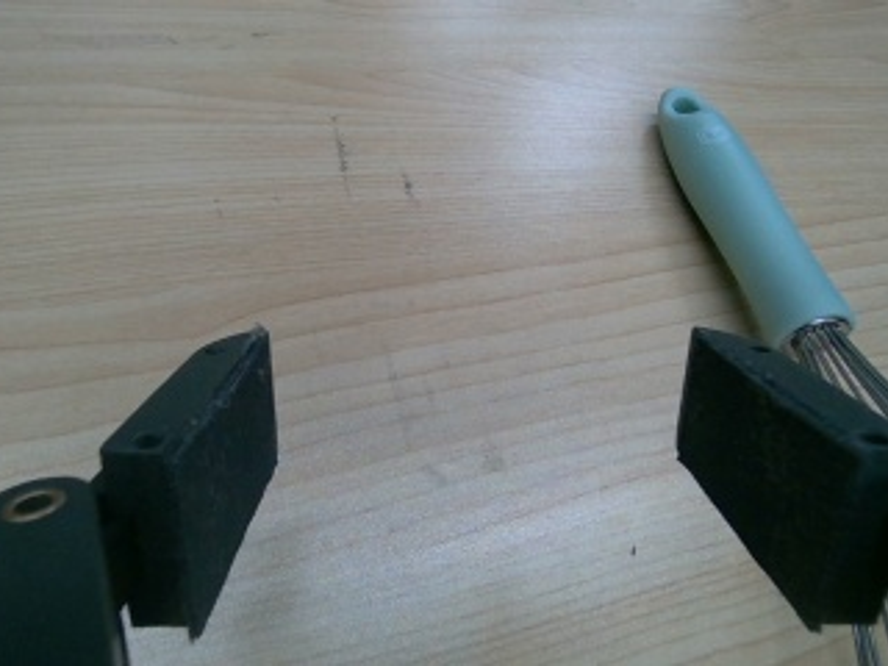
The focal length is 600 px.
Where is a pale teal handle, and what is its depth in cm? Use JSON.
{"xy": [795, 298], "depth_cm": 17.2}
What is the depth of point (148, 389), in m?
0.158
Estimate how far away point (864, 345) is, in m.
0.201
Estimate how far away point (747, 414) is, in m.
0.083
